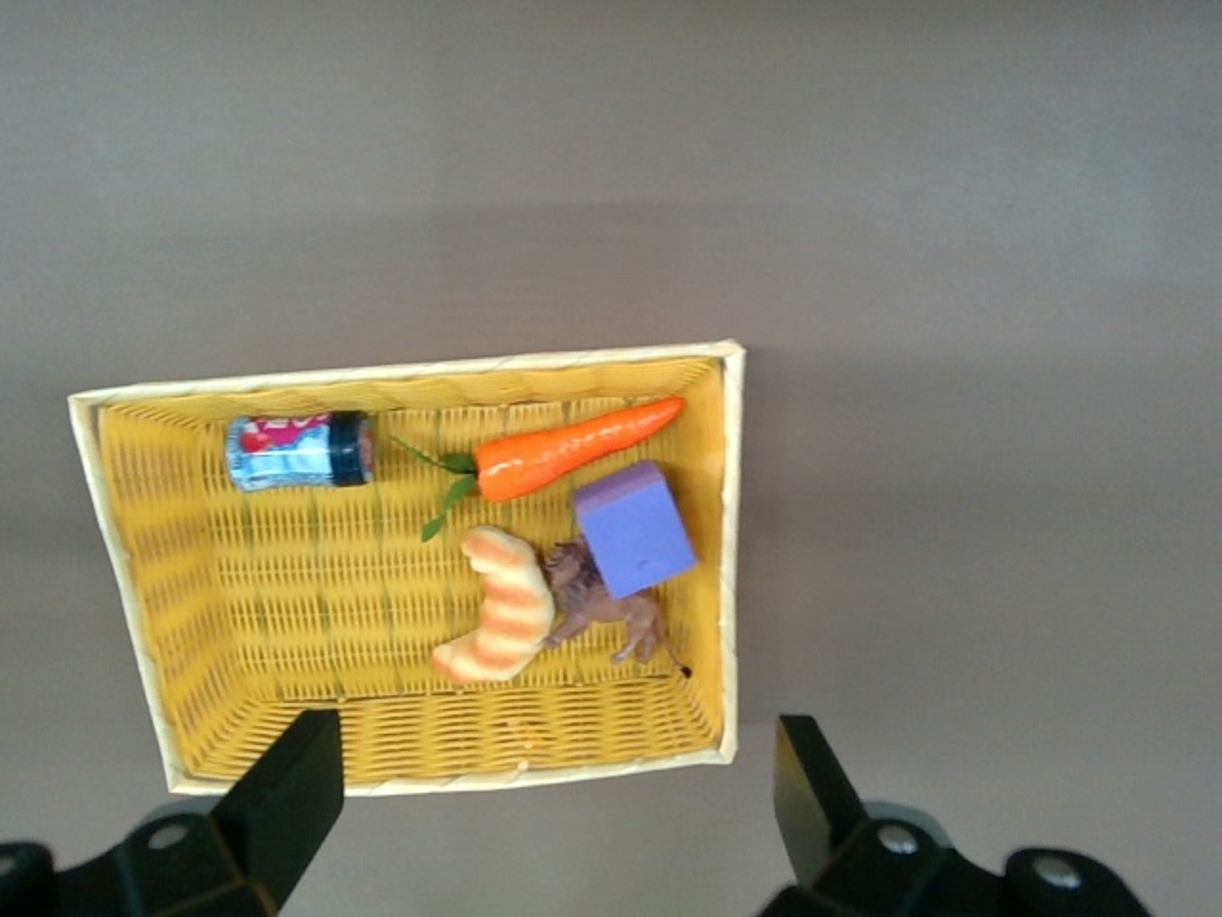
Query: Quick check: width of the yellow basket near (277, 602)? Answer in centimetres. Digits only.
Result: 38.4
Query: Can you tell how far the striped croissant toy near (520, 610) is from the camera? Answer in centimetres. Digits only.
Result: 49.7
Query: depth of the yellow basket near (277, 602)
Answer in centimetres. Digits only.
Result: 52.3
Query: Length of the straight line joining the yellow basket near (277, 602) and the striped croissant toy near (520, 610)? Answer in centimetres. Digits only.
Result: 17.8
